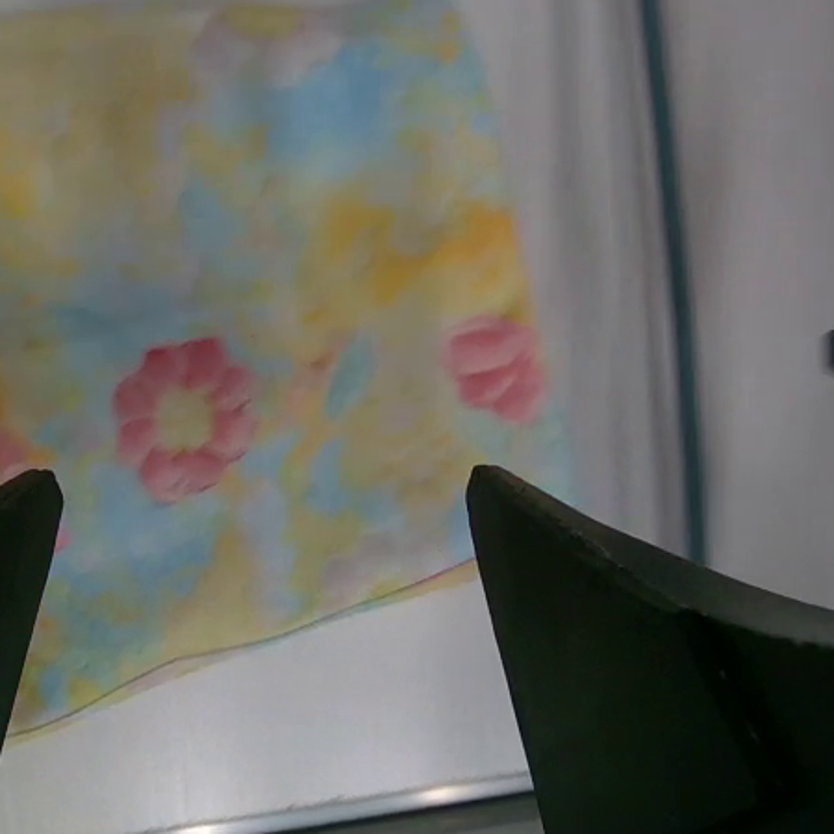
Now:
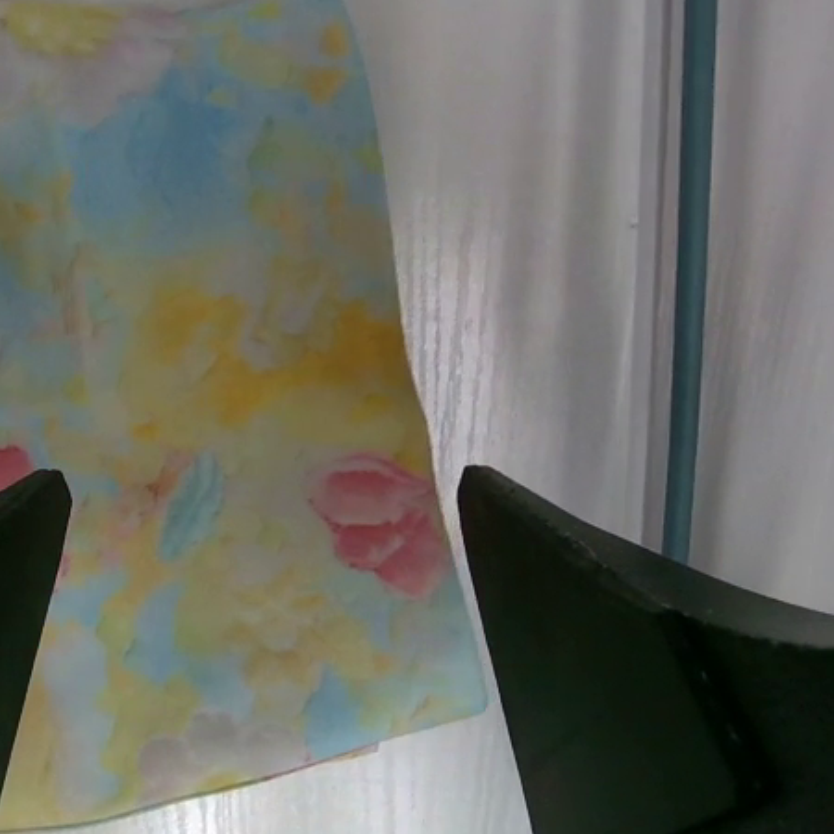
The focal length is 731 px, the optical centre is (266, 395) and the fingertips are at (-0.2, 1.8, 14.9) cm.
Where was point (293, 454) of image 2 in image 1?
[428, 324]
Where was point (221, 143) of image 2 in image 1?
[379, 95]
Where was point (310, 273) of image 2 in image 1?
[443, 182]
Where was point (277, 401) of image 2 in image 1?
[418, 281]
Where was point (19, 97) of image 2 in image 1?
[232, 69]
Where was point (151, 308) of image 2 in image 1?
[323, 220]
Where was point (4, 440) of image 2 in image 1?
[205, 332]
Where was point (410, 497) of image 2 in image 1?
[517, 343]
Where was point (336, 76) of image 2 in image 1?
[455, 45]
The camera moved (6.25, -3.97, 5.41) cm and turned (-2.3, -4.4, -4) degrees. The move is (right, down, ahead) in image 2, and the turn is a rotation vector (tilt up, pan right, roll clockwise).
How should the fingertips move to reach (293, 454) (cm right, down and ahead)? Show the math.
Match in image 1: (428, 324)
Lens distortion: small
Without the rotation = (428, 324) rotated by (2.3, 4.4, 4) degrees = (495, 306)
Shift in x = 495 - 293 = 202 px
Pixels from centre = 495 - 266 = 229 px
Depth = (focal length * move right - pixels from centre * move ahead) / shift = (731 * 6.25 - 229 * 5.41) / 202 = (4568.75 - 1238.89) / 202 = 3329.86 / 202 = 16.5 cm
Right of the camera = (x - centre x) * depth / focal length = (293 - 266) * 16.5 / 731 = 0.6 cm
Down from the camera = (y - centre y) * depth / focal length = (454 - 395) * 16.5 / 731 = 1.3 cm
From the fingertips = (right, down, depth) - fingertips = (0.6, 1.3, 16.5) - (-0.2, 1.8, 14.9) = (0.8, -0.5, 1.6) cm
Would the fingertips close on that exact spot? maybe
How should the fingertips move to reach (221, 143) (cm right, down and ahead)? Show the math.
Match in image 1: (379, 95)
Lens distortion: small
Without the rotation = (379, 95) rotated by (2.3, 4.4, 4) degrees = (462, 66)
Shift in x = 462 - 221 = 241 px
Pixels from centre = 462 - 266 = 196 px
Depth = (focal length * move right - pixels from centre * move ahead) / shift = (731 * 6.25 - 196 * 5.41) / 241 = (4568.75 - 1060.36) / 241 = 3508.39 / 241 = 14.6 cm
Right of the camera = (x - centre x) * depth / focal length = (221 - 266) * 14.6 / 731 = -0.9 cm
Down from the camera = (y - centre y) * depth / focal length = (143 - 395) * 14.6 / 731 = -5.0 cm
From the fingertips = (right, down, depth) - fingertips = (-0.9, -5.0, 14.6) - (-0.2, 1.8, 14.9) = (-0.7, -6.8, -0.3) cm
Would the fingertips close on that exact spot? no
